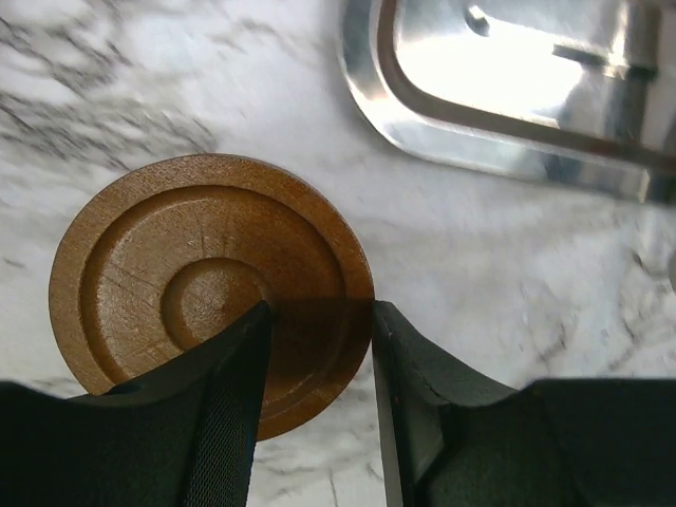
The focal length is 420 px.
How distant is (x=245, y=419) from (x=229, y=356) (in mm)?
18

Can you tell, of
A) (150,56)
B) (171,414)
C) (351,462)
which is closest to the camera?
(171,414)

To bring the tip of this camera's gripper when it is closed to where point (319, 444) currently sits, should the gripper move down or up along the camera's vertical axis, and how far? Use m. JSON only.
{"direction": "down", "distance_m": 0.061}

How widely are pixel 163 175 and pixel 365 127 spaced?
0.07 m

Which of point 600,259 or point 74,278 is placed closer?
point 74,278

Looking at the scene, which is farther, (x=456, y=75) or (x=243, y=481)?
(x=456, y=75)

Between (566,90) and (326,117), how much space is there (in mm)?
86

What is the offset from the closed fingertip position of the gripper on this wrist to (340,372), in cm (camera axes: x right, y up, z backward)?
(0.7, -2.4, -0.6)

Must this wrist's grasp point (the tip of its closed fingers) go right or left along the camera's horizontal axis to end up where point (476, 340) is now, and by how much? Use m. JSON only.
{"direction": "right", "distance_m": 0.064}

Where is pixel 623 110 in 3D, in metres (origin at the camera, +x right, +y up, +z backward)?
(0.104, 0.055, -0.151)

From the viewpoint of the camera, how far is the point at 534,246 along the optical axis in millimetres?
163

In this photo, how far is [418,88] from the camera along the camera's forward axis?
138 mm

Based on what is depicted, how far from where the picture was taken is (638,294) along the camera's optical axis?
0.578 feet

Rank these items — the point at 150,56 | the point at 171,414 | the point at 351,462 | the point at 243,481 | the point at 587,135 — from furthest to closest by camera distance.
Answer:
the point at 351,462 → the point at 587,135 → the point at 150,56 → the point at 243,481 → the point at 171,414

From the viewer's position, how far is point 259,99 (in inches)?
5.28

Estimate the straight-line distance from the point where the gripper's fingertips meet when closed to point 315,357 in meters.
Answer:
0.02

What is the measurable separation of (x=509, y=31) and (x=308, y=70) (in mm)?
69

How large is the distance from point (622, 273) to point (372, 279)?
0.359ft

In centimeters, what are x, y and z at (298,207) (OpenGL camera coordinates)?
(-1.4, 1.7, -13.6)

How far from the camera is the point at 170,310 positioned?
14.2 centimetres

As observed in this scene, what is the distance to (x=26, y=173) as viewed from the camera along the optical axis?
0.432ft

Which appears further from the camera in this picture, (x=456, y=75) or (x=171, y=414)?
(x=456, y=75)

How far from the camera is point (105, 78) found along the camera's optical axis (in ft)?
0.41

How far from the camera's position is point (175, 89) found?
130 mm

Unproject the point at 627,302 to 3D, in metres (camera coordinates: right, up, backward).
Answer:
(0.123, -0.019, -0.177)

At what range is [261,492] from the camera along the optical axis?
0.18 metres

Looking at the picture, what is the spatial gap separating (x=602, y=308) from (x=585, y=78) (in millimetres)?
94
